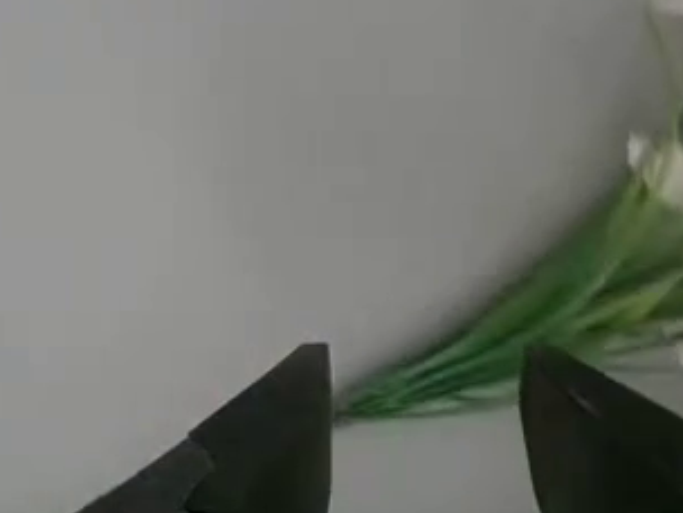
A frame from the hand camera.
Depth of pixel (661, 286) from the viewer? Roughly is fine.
23 centimetres
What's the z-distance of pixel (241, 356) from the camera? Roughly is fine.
25 centimetres
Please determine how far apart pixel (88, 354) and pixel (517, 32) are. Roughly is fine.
17 centimetres
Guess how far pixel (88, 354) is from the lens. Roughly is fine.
25 centimetres
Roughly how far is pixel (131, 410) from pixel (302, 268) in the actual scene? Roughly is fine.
8 centimetres
